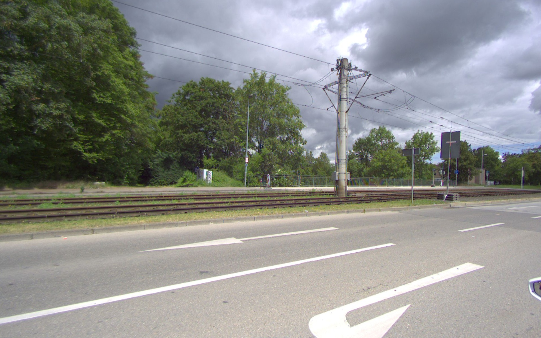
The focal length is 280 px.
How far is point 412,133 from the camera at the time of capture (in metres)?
50.4

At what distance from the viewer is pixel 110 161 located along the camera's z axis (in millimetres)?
24439

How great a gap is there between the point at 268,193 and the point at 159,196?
6.54 meters

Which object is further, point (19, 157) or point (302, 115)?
point (302, 115)

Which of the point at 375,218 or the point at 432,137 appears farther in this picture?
the point at 432,137

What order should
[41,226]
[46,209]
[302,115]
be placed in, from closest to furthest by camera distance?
[41,226] → [46,209] → [302,115]

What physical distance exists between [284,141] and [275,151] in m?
2.41

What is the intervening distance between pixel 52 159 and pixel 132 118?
21.3 ft

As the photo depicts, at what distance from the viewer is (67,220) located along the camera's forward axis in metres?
7.21

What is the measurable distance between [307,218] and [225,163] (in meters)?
23.4

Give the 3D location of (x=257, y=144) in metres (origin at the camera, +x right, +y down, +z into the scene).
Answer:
(-1.74, -2.82, 31.25)

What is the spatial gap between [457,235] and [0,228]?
34.6 ft

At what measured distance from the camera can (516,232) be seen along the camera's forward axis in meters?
7.48

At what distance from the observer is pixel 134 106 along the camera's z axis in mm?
21978

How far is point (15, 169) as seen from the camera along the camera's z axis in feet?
55.4

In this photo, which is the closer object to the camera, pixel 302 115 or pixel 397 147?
pixel 302 115

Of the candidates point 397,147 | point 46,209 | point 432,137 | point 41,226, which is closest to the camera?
point 41,226

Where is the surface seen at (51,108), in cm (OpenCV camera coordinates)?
(-1280, -345, 1603)

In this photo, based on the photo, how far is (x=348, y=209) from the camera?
34.8ft

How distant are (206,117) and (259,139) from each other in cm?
1061

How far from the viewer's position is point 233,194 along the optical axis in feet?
52.4

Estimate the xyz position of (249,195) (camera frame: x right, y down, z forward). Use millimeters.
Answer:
(-1294, 1276, 15328)

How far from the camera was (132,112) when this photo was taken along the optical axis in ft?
68.3
